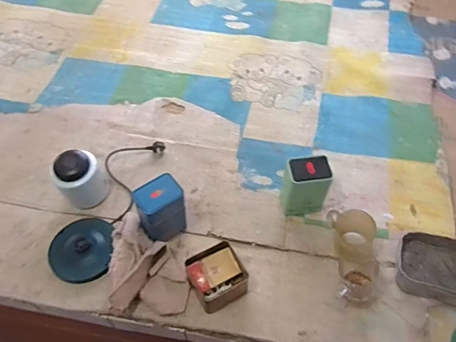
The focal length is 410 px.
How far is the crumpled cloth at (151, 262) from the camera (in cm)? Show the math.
Edges: (128, 212), (128, 307)
True size ~ 18.6 cm
Apparent size = 307 - 212 = 95 px
Depth = focal length * true size / apparent size = 410 * 18.6 / 95 = 80.3 cm
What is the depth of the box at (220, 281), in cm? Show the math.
Edges: (203, 250), (231, 301)
True size ~ 11.3 cm
Apparent size = sqrt((231 - 203)**2 + (301 - 250)**2) = 58 px
Depth = focal length * true size / apparent size = 410 * 11.3 / 58 = 79.9 cm
